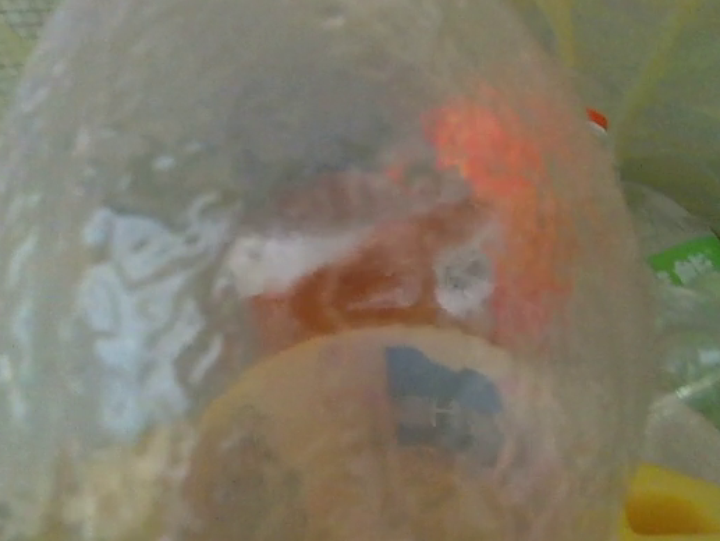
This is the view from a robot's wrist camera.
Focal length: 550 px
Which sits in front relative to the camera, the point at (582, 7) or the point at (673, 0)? The point at (673, 0) is closest.
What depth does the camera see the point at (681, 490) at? Estimated at 2.7 in.
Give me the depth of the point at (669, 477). About 2.8 in.
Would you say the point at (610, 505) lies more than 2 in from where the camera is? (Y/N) Y
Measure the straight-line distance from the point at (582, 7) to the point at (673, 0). They're about 1.0 in apart.
